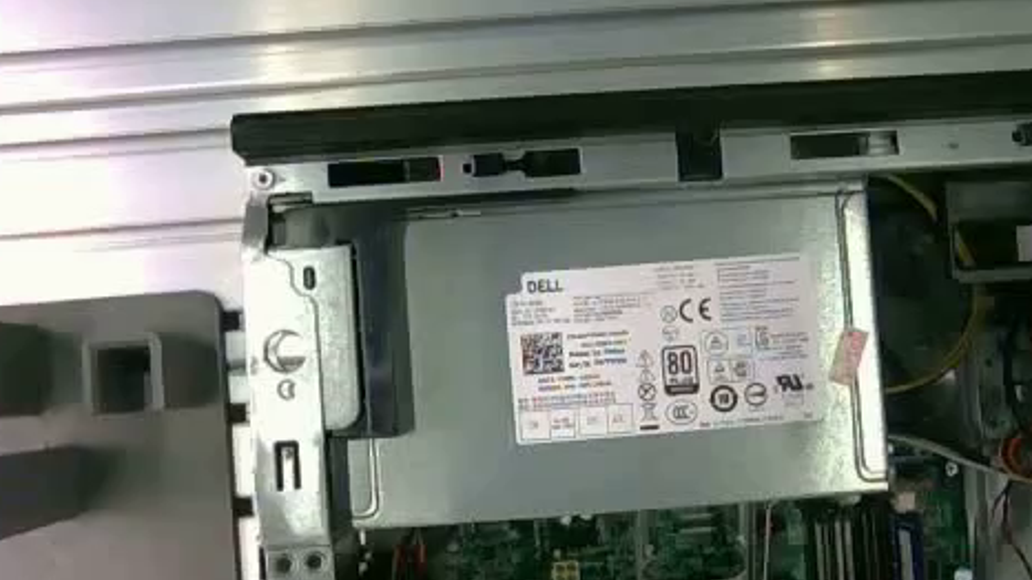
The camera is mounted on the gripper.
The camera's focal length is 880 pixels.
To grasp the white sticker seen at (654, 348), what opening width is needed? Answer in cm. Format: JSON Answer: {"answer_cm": 4.2}
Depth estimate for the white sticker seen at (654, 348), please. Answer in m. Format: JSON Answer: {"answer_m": 0.220}
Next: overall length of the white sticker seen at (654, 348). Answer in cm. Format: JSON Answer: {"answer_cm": 7.8}
